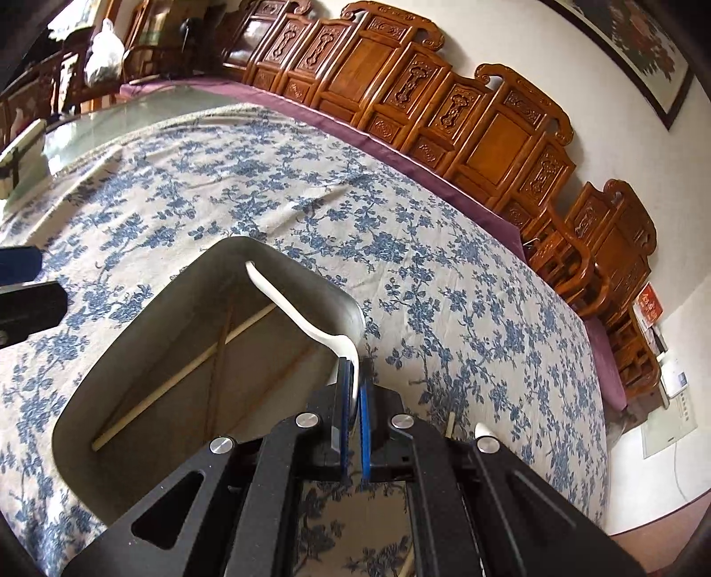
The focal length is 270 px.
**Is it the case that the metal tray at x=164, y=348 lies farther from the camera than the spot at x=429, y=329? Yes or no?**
No.

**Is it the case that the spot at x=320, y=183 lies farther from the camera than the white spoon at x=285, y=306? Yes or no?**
Yes.

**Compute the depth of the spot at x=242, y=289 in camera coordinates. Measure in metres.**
Somewhere near 0.217 m.

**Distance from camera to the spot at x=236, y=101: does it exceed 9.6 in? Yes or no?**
Yes.

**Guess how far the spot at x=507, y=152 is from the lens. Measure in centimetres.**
92.2 cm, roughly.

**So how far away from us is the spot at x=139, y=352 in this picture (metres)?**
I'd say 0.130 m.

